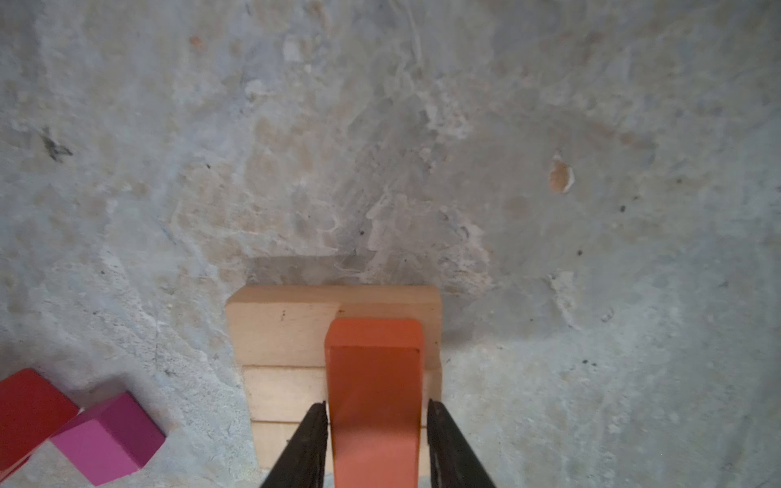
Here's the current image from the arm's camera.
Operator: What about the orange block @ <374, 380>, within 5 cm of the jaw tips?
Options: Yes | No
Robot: Yes
